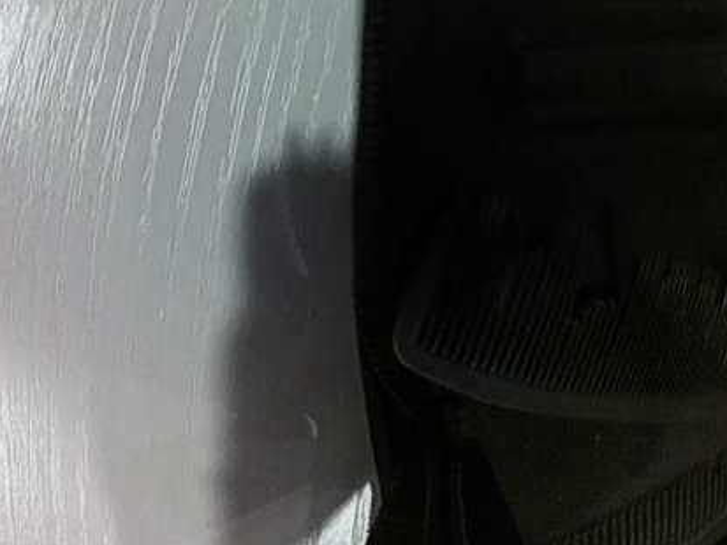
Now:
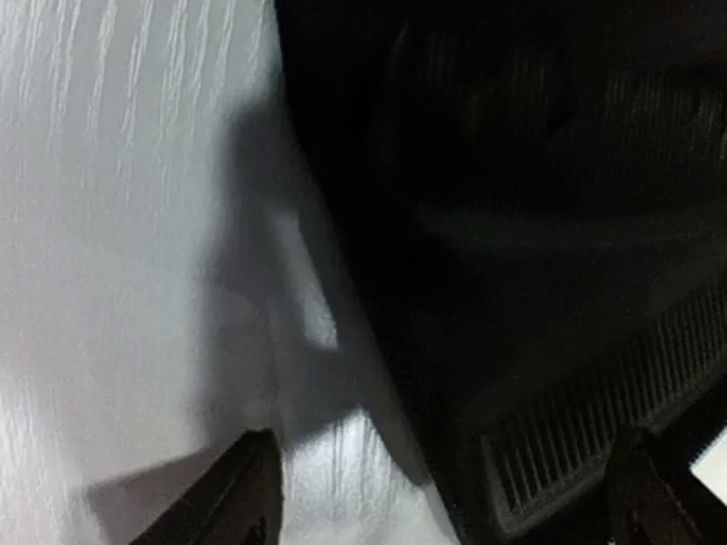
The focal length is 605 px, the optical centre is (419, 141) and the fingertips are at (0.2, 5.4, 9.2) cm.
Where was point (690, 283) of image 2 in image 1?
[687, 462]
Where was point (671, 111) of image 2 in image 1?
[695, 301]
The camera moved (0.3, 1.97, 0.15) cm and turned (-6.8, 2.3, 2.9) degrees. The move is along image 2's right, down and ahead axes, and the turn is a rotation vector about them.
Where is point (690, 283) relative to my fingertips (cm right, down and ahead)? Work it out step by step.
In image 1: (687, 462)
Lens distortion: too large to triangulate
Depth by eye: about 13.5 cm
Right of the camera: about 6.6 cm
Down from the camera: about 3.5 cm
Offset = (right, down, depth) - fingertips = (6.6, 3.5, 13.5) - (0.2, 5.4, 9.2) = (6.4, -1.9, 4.3) cm
Would closing now pinch that exact spot? no
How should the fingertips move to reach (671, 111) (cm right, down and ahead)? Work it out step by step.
In image 1: (695, 301)
Lens distortion: too large to triangulate
Depth by eye: about 13.1 cm
Right of the camera: about 5.8 cm
Down from the camera: about -0.7 cm
Offset = (right, down, depth) - fingertips = (5.8, -0.7, 13.1) - (0.2, 5.4, 9.2) = (5.6, -6.1, 3.9) cm
Would closing now pinch that exact spot? no
